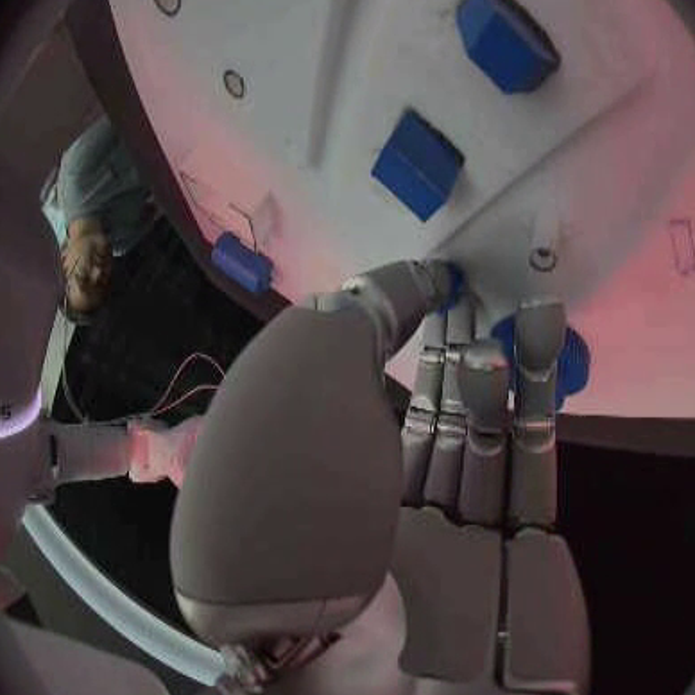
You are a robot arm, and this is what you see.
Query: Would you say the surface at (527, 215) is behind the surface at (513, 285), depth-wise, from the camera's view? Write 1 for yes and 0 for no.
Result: 0
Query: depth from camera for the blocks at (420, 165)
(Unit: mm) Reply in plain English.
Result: The blocks at (420, 165) sits 59 mm from the camera.
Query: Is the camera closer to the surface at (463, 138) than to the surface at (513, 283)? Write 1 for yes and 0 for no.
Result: 1
